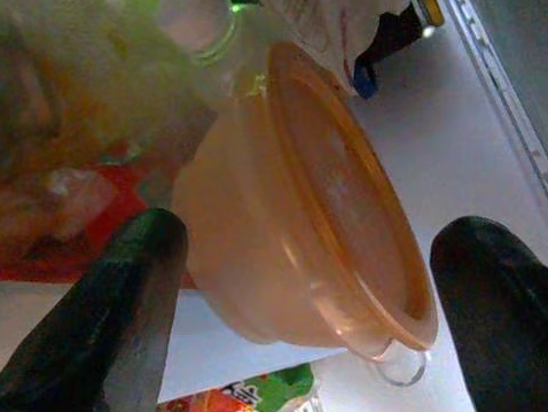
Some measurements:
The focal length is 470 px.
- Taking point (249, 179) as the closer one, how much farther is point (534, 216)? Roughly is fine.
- 30 cm.
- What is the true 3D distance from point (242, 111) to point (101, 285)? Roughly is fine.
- 7 cm.
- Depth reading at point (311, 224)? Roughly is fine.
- 11 cm.
